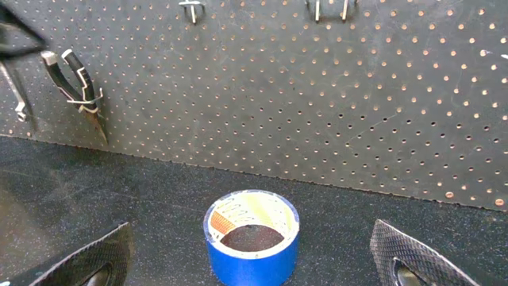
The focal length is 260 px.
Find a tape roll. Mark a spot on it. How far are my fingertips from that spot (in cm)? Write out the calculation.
Where the fingertips would meet: pixel (253, 225), depth: about 9.9 cm
Tape roll: pixel (256, 207), depth: about 29.4 cm
Forward = object depth - fingertip depth = 29.4 - 9.9 = 19.5 cm
Right of the fingertips: about 0.4 cm
Down from the fingertips: about 4.0 cm
Straight-line distance = sqrt(forward^2 + right^2 + down^2) = sqrt(19.5^2 + 0.4^2 + 4.0^2) = 19.9 cm
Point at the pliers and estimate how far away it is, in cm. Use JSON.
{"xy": [83, 102], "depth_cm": 40.6}
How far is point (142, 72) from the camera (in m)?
0.39
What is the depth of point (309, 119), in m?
0.34
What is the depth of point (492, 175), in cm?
30.6
